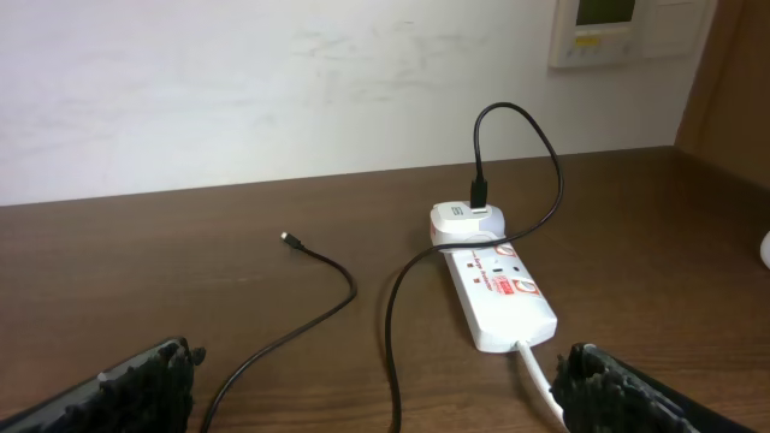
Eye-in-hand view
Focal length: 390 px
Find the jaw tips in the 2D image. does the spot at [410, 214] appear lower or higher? Higher.
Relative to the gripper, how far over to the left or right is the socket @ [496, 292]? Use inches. Right 3.7 in.
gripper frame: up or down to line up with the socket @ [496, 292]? Down.
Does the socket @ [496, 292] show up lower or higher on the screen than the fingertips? Higher.
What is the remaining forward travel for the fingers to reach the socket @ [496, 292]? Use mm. 196 mm.
